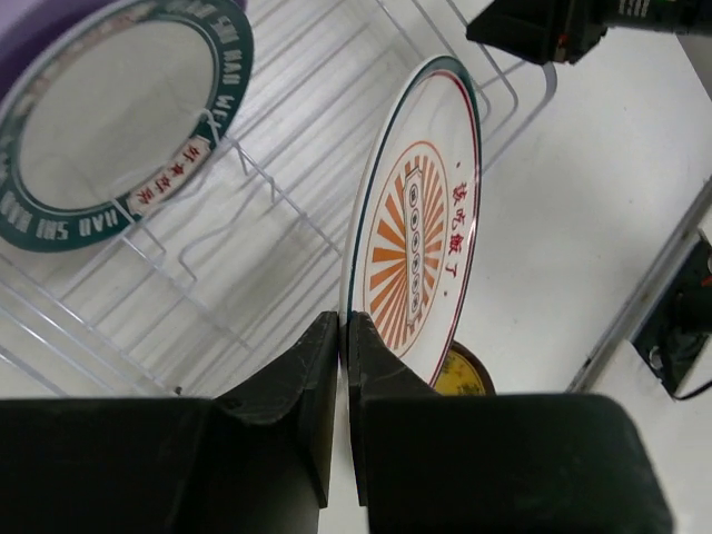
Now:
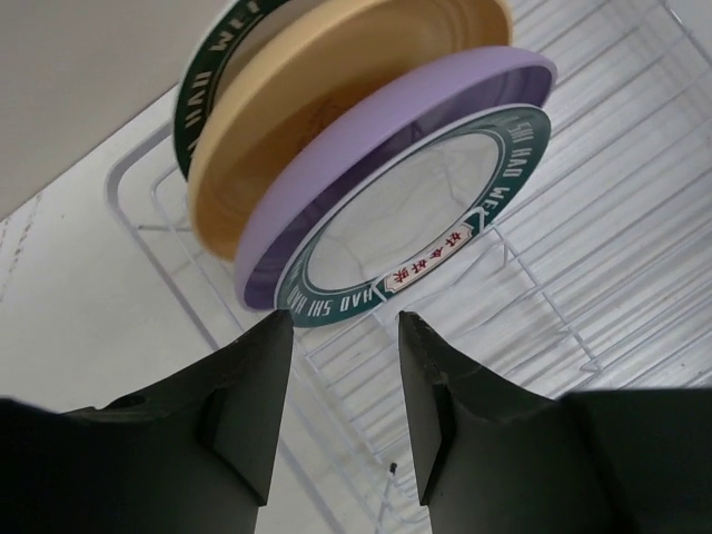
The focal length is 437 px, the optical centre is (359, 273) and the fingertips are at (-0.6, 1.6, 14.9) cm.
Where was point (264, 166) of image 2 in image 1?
out of view
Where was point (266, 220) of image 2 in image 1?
out of view
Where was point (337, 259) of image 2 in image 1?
[56, 171]
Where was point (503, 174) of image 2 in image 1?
[223, 80]
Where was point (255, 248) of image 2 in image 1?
out of view
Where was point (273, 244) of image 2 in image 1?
out of view
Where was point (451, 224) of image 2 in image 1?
[184, 136]
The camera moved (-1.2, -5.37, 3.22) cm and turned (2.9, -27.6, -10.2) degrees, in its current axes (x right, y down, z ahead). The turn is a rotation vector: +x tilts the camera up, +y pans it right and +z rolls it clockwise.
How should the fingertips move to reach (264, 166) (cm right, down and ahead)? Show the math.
Match in image 1: out of view, so can't triangulate
Depth ≈ 23.1 cm
Right of the camera = (x − centre x) × depth / focal length = (264 − 359) × 23.1 / 437 = -5.0 cm
Down from the camera = (y − centre y) × depth / focal length = (166 − 273) × 23.1 / 437 = -5.7 cm
Offset = (right, down, depth) − fingertips = (-5.0, -5.7, 23.1) − (-0.6, 1.6, 14.9) = (-4.4, -7.3, 8.2) cm
Between the fingers? no
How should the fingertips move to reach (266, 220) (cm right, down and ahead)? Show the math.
Match in image 1: out of view, so can't triangulate
Depth ≈ 16.8 cm
Right of the camera = (x − centre x) × depth / focal length = (266 − 359) × 16.8 / 437 = -3.6 cm
Down from the camera = (y − centre y) × depth / focal length = (220 − 273) × 16.8 / 437 = -2.0 cm
Offset = (right, down, depth) − fingertips = (-3.6, -2.0, 16.8) − (-0.6, 1.6, 14.9) = (-3.0, -3.6, 1.9) cm
Between the fingers? no
